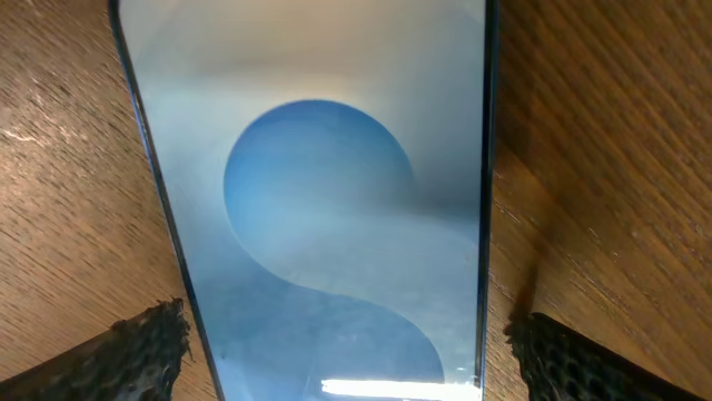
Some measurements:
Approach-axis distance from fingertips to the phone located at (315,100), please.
About 13 mm

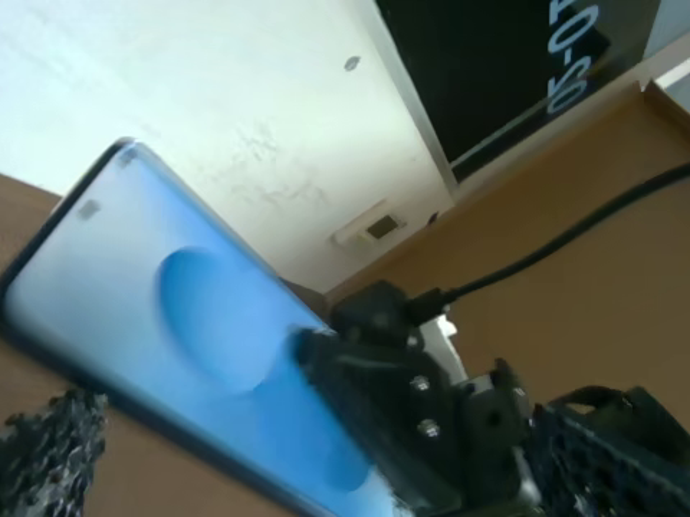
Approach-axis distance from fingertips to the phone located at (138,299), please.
About 35 mm

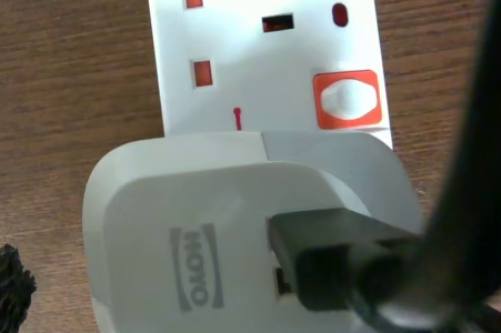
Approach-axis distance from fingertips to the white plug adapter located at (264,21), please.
About 41 mm

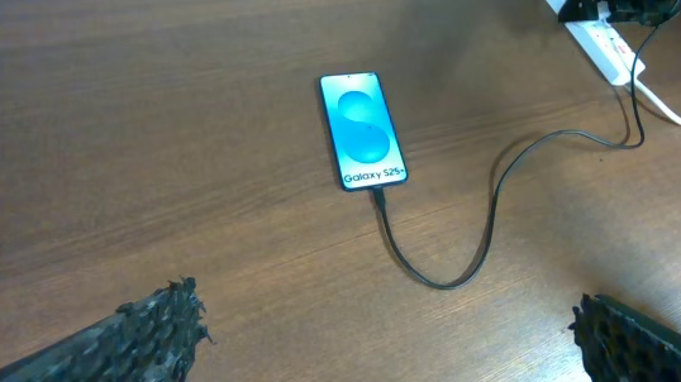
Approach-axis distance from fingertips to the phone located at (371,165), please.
About 347 mm

